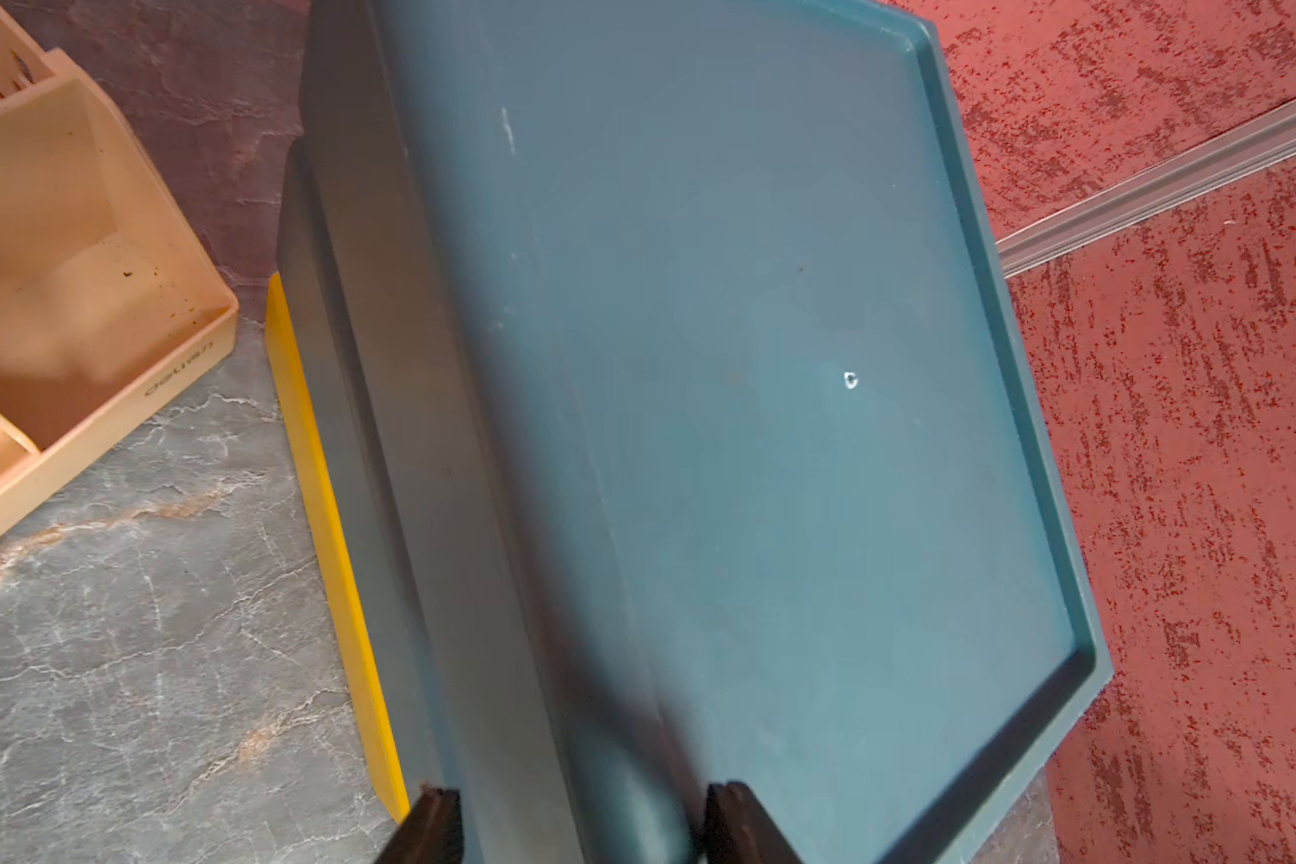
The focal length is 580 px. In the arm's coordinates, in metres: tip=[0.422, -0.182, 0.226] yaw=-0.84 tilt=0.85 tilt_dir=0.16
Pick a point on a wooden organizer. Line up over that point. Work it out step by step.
Wooden organizer: at (1, 303)
Spot straight below the gripper: (583, 812)
Offset right in the image ≈ -0.139 m
Offset up in the image ≈ 0.142 m
Image right, in the arm's axes = (cos(yaw), sin(yaw)) = (cos(-0.84), sin(-0.84)) = (0.667, -0.745)
Image up, in the arm's axes = (-sin(yaw), cos(yaw)) = (0.745, 0.667)
Move = offset right × image right + offset up × image up = -0.139 × (0.667, -0.745) + 0.142 × (0.745, 0.667) = (0.013, 0.198) m
Goal = tip + move = (0.422, -0.182) + (0.013, 0.198) = (0.435, 0.016) m
Distance to move = √(0.013² + 0.198²) = 0.198 m
Lined up before the move (within 0.02 m)? 0.198 ≥ 0.02, so no
